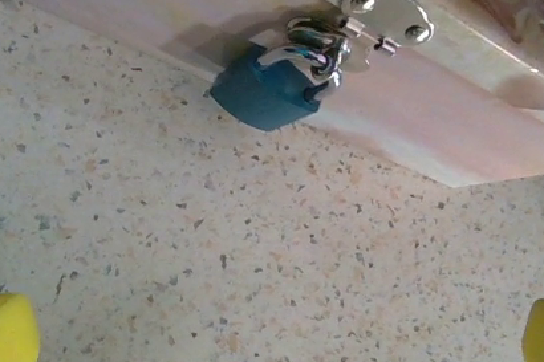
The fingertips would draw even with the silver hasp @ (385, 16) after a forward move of 1.7 inches.
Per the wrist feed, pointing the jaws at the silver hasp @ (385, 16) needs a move up.
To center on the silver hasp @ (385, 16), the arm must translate right.
